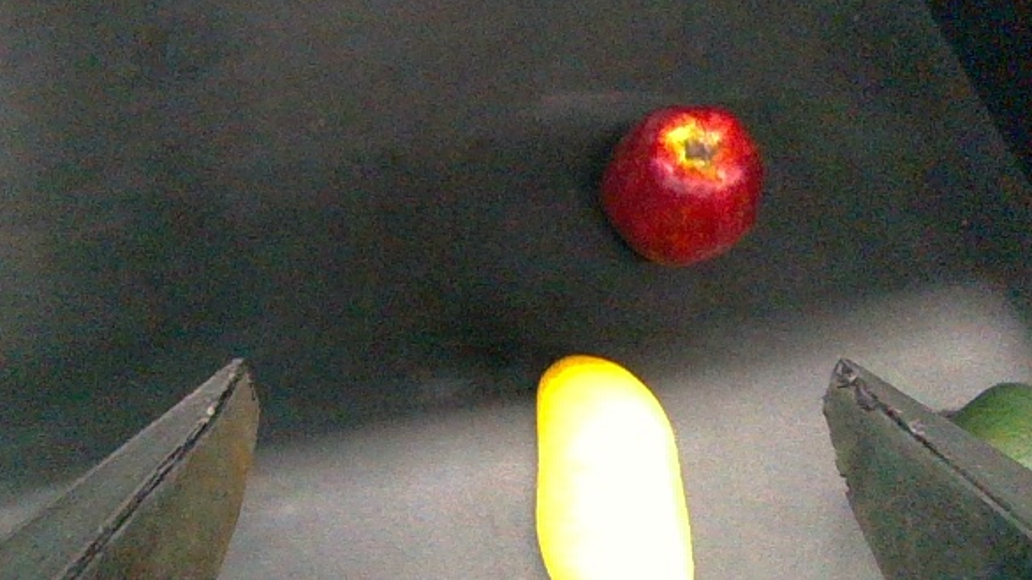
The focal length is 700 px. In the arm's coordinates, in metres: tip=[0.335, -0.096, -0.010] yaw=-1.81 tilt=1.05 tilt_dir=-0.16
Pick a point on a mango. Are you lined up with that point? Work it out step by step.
Mango: pixel (613, 496)
Going straight down, the gripper lands at: (552, 533)
Error right in the picture ≈ 0.025 m
Error up in the picture ≈ 0.013 m
Picture right, in the arm's axes = (cos(yaw), sin(yaw)) = (cos(-1.81), sin(-1.81)) = (-0.237, -0.972)
Picture up, in the arm's axes = (-sin(yaw), cos(yaw)) = (0.972, -0.237)
Move = error right · picture right + error up · picture up = 0.025 · (-0.237, -0.972) + 0.013 · (0.972, -0.237) = (0.007, -0.027) m
Goal = tip + move = (0.335, -0.096) + (0.007, -0.027) = (0.342, -0.123) m
Distance to move = √(0.007² + (-0.027)²) = 0.028 m
Lined up (within 0.02 m)? 0.028 ≥ 0.02, so no
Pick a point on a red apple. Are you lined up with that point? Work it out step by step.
Red apple: pixel (684, 182)
Going straight down, the gripper lands at: (552, 533)
Error right in the picture ≈ 0.063 m
Error up in the picture ≈ 0.137 m
Picture right, in the arm's axes = (cos(yaw), sin(yaw)) = (cos(-1.81), sin(-1.81)) = (-0.237, -0.972)
Picture up, in the arm's axes = (-sin(yaw), cos(yaw)) = (0.972, -0.237)
Move = error right · picture right + error up · picture up = 0.063 · (-0.237, -0.972) + 0.137 · (0.972, -0.237) = (0.118, -0.094) m
Goal = tip + move = (0.335, -0.096) + (0.118, -0.094) = (0.453, -0.190) m
Distance to move = √(0.118² + (-0.094)²) = 0.151 m
Lined up (within 0.02 m)? 0.151 ≥ 0.02, so no
